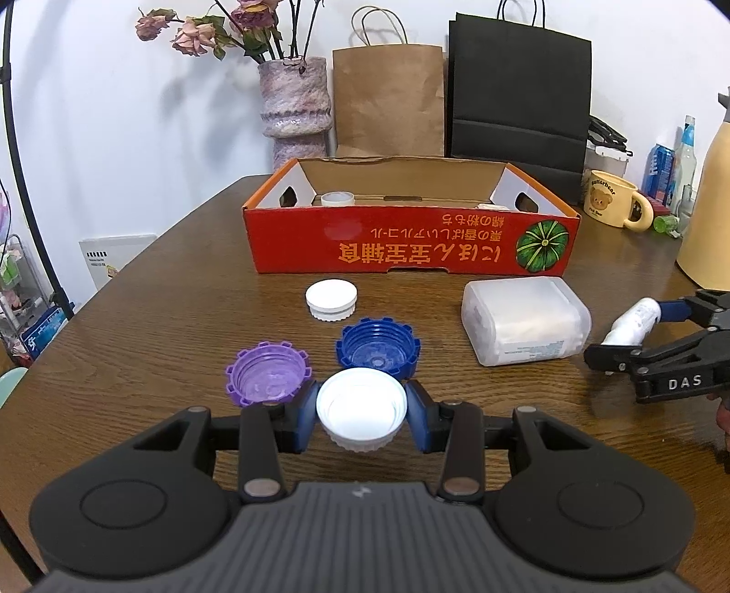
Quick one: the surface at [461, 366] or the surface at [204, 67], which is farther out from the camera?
Of the surface at [204, 67] and the surface at [461, 366], the one farther from the camera is the surface at [204, 67].
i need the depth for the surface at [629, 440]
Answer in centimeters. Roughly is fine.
The estimated depth of the surface at [629, 440] from the camera is 16 centimetres.
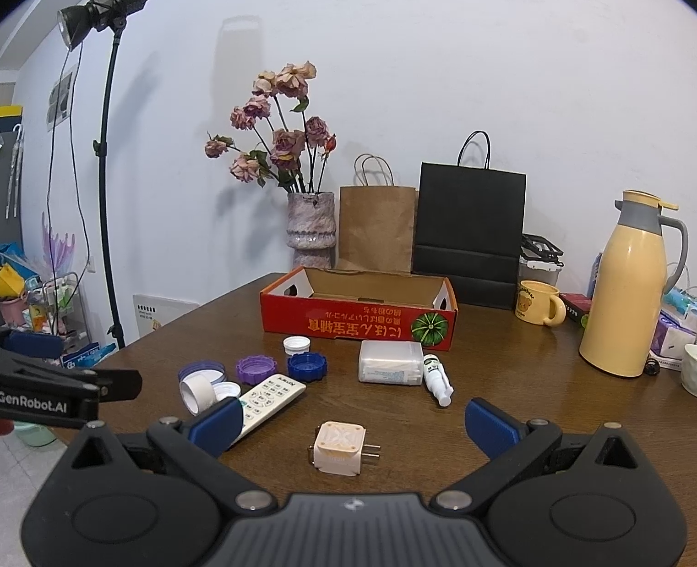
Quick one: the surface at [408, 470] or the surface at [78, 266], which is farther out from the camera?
Of the surface at [78, 266] and the surface at [408, 470], the one farther from the camera is the surface at [78, 266].
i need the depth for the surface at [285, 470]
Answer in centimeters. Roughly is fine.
The estimated depth of the surface at [285, 470] from the camera is 27 centimetres.
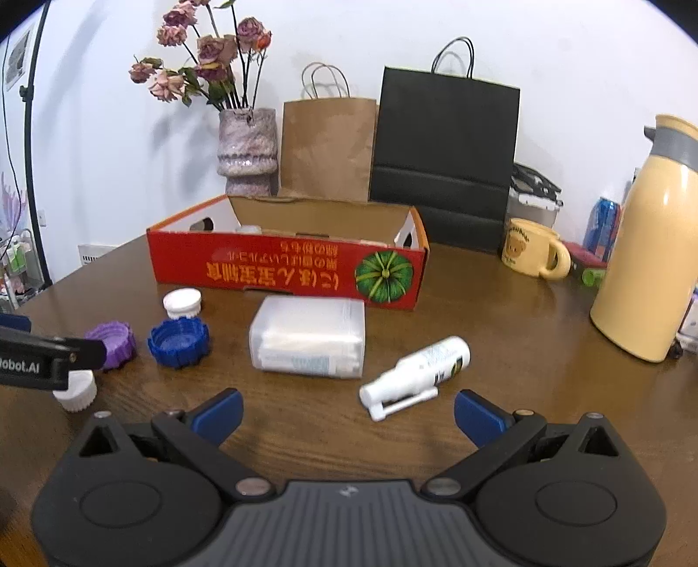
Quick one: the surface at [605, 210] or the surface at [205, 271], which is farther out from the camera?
Of the surface at [205, 271] and the surface at [605, 210], the one farther from the camera is the surface at [605, 210].
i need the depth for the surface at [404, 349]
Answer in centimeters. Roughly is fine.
The estimated depth of the surface at [404, 349] from the camera is 28 centimetres.
